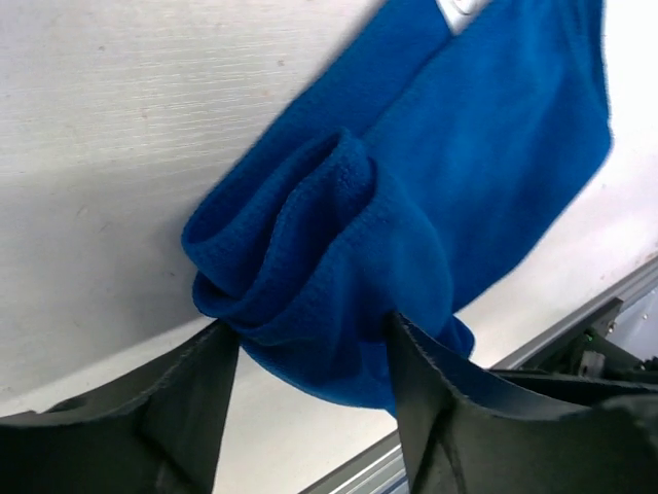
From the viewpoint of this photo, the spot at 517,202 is 21.8 cm away.
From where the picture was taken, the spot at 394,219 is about 13.7 cm away.
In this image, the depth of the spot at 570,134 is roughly 21.2 cm.
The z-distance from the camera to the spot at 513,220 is 22.2 cm.
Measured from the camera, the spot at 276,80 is 12.8 cm away.
